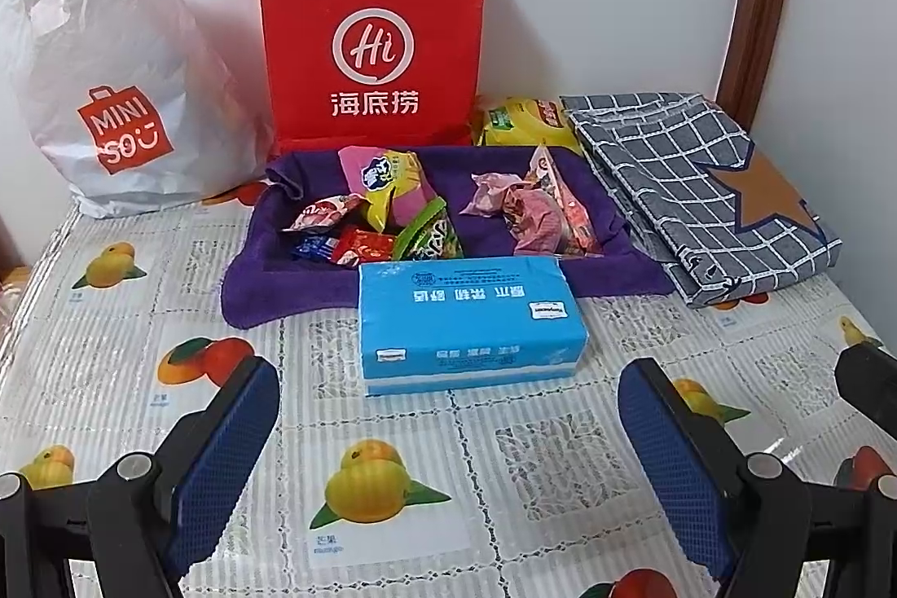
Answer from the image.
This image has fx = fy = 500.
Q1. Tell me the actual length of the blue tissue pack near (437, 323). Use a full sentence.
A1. Along its longest axis, the blue tissue pack near (437, 323) measures 6.0 in.

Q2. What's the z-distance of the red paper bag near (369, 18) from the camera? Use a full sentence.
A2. The red paper bag near (369, 18) appears at a camera distance of 18.5 in.

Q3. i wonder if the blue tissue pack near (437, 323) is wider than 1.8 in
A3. Yes

